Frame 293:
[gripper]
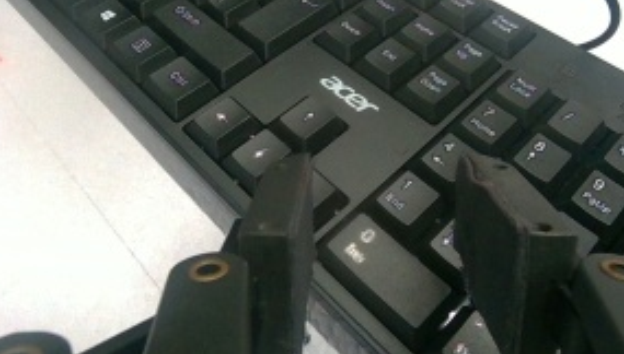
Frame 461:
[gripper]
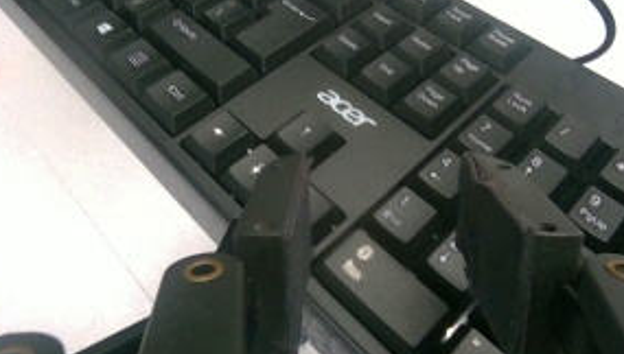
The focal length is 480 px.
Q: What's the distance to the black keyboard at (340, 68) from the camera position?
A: ~17 cm
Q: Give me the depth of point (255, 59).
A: ~17 cm
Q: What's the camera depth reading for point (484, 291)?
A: ~9 cm
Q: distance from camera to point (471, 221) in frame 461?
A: ~9 cm
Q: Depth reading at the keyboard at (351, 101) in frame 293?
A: ~16 cm
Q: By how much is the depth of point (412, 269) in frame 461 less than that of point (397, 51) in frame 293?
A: 3 cm
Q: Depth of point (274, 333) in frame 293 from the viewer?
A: ~8 cm
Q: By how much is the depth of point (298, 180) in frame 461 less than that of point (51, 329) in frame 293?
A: 5 cm
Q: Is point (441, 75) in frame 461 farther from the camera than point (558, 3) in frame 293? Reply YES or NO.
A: NO
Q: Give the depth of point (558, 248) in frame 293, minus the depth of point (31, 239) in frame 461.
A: -9 cm
